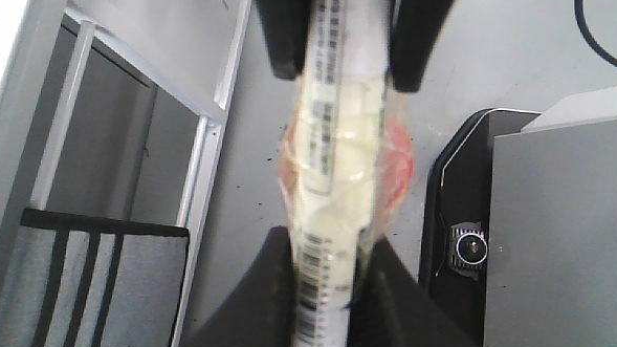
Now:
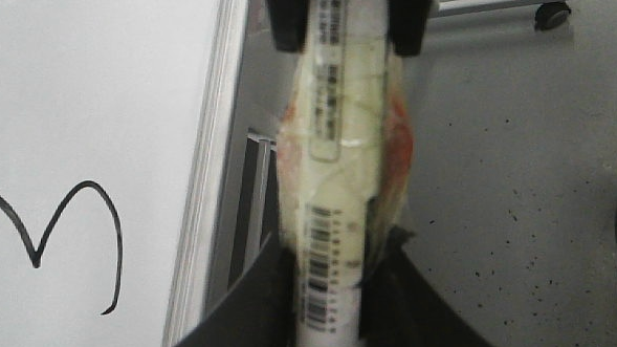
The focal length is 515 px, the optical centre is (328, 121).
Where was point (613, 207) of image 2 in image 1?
[429, 163]
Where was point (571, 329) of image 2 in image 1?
hidden
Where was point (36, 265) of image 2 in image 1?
out of view
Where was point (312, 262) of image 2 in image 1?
moved
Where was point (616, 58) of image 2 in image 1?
[456, 32]
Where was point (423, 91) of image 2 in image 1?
hidden
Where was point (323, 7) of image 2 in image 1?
moved
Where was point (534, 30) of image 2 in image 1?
out of view
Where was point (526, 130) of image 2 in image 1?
hidden
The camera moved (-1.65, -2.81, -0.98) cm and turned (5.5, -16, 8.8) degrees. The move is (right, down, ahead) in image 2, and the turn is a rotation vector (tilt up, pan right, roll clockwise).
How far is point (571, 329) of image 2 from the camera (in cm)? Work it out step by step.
Same point in image 1: hidden, so can't triangulate
Depth ≈ 90.8 cm
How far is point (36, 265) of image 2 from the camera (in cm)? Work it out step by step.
Same point in image 1: out of view, so can't triangulate
Depth ≈ 24.0 cm
